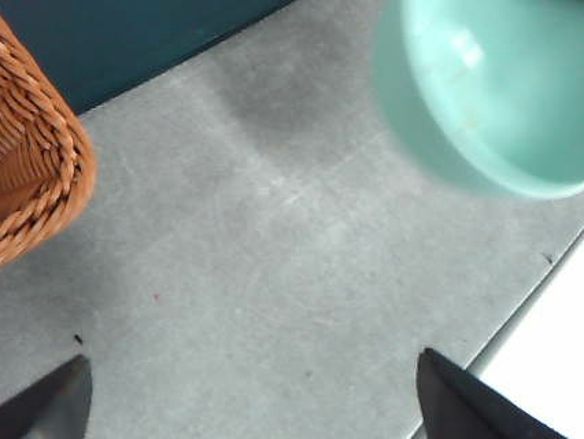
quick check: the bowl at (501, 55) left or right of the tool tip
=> The answer is right.
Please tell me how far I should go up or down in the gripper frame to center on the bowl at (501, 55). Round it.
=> It's 4cm up.
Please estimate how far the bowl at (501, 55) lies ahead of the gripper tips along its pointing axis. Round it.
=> The bowl at (501, 55) is 20cm ahead.
